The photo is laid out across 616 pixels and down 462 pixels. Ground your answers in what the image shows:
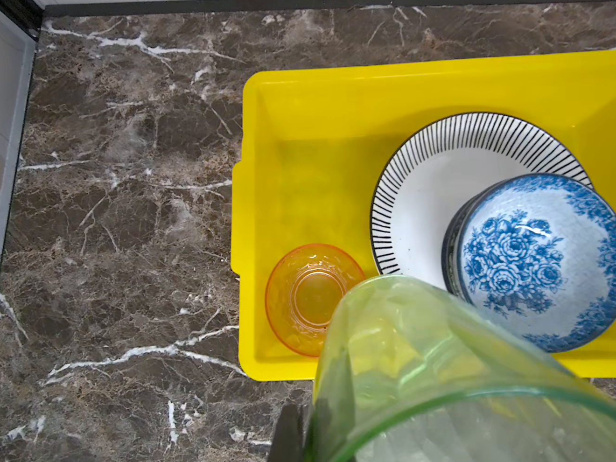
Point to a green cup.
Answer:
(469, 403)

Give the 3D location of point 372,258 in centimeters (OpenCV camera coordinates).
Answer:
(6.9, 2.8, 33.6)

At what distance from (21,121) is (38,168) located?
111 mm

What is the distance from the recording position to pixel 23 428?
335 mm

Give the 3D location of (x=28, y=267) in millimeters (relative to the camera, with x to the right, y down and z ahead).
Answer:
(-330, 41, 369)

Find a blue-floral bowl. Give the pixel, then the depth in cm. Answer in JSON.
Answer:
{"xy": [543, 262], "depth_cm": 25.5}

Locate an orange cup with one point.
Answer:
[310,296]

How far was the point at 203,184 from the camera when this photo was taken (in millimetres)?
374

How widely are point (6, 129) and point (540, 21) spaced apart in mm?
703

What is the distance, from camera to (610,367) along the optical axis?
0.221 meters

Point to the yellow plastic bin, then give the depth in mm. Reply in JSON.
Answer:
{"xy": [445, 66], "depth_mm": 273}

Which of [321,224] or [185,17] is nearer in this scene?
[321,224]

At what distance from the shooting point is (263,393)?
0.326m

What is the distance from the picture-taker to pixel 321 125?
13.46 inches

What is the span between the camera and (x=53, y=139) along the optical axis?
398mm

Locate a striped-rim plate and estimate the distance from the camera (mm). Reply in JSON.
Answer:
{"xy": [422, 194], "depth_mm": 314}

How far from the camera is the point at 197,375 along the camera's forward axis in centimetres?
33.3

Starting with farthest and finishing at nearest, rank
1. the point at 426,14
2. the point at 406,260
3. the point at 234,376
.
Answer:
the point at 426,14 > the point at 234,376 > the point at 406,260

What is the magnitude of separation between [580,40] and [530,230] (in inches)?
10.80

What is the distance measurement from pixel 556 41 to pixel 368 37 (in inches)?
8.61

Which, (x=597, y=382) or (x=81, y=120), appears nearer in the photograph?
(x=597, y=382)

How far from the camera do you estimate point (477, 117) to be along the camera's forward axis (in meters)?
0.295
